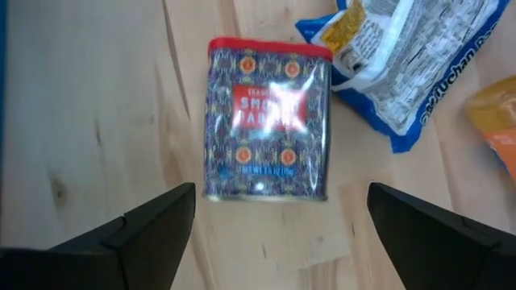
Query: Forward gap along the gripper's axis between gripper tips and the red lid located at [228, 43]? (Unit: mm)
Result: About 39 mm, forward only.
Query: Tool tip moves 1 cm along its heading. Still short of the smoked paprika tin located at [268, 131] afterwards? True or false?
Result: true
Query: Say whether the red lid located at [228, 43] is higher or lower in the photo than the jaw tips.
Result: The red lid located at [228, 43] is higher in the photo.
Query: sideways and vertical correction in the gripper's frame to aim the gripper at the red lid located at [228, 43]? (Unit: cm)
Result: Go 2.6 cm left and 6.0 cm up.
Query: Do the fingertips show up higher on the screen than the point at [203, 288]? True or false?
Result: True.
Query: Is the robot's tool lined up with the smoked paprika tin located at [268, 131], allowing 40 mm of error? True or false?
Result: true
